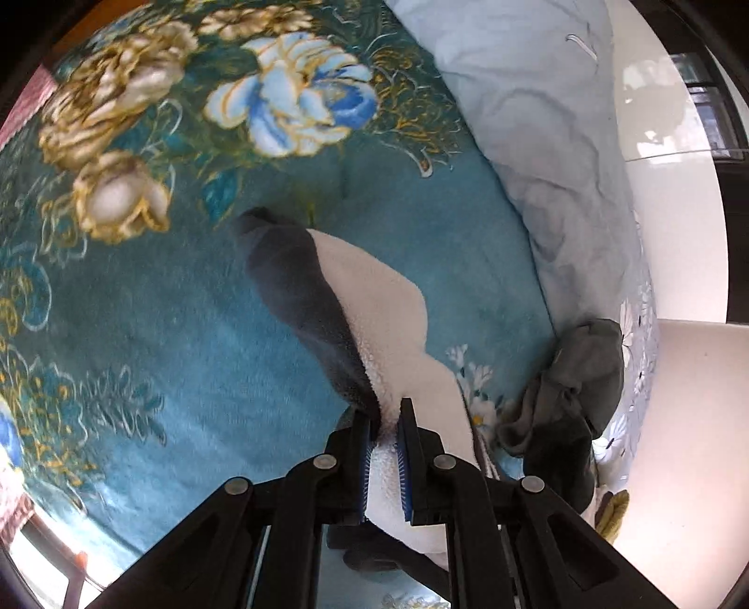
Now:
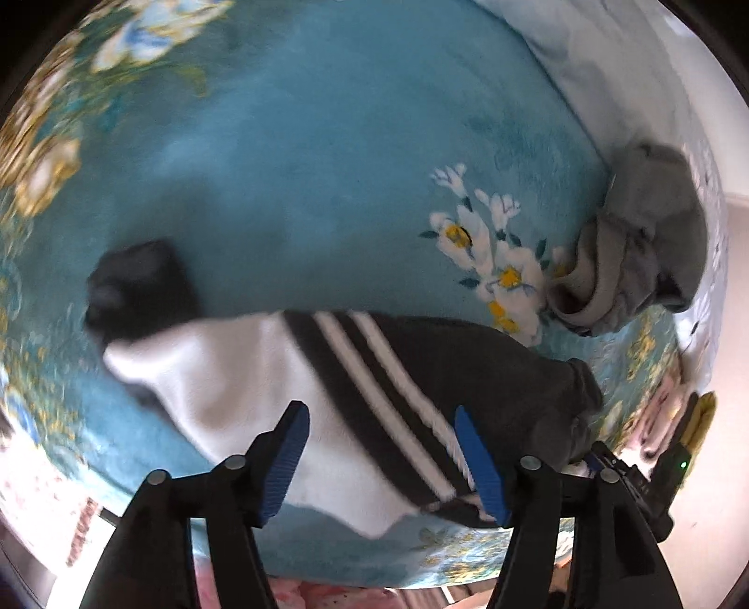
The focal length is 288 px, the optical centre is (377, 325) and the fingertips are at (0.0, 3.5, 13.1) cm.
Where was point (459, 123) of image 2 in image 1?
[472, 313]
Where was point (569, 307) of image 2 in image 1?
[512, 441]
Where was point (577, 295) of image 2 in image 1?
[518, 433]
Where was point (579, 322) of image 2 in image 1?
[517, 450]
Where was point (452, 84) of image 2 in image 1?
[475, 282]
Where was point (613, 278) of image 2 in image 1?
[544, 420]
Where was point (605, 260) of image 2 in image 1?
[541, 408]
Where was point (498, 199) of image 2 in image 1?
[480, 368]
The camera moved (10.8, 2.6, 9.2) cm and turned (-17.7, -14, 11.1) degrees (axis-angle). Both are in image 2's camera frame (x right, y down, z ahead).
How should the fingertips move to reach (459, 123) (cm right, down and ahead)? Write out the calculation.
Match in image 1: (472, 313)
Lens distortion: too large to triangulate
Estimated depth ≈ 18.4 cm
Right of the camera ≈ 6.7 cm
Down from the camera ≈ -16.4 cm
From the fingertips = (right, down, depth) - fingertips = (6.7, -16.4, 18.4) - (0.0, 3.5, 13.1) = (6.7, -19.9, 5.3) cm
Between the fingers? no
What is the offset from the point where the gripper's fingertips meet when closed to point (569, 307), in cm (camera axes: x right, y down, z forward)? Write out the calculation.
Match in image 1: (512, 441)
Lens distortion: noticeable, but triangulation still works here
With the camera's turn undone = (512, 441) rotated by (17.7, 14, -11.1) degrees = (612, 320)
Parallax in x = 612 - 569 = 43 px
Pixels from centre = 612 - 377 = 235 px
Depth = (focal length * move right - pixels from centre * move ahead) / parallax = (288 * 10.8 - 235 * 9.2) / 43 = (3110.4 - 2162) / 43 = 948.4 / 43 = 22.1 cm
Right of the camera ≈ 17.5 cm
Down from the camera ≈ -1.7 cm
From the fingertips = (right, down, depth) - fingertips = (17.5, -1.7, 22.1) - (0.0, 3.5, 13.1) = (17.5, -5.2, 9.0) cm
Between the fingers? no
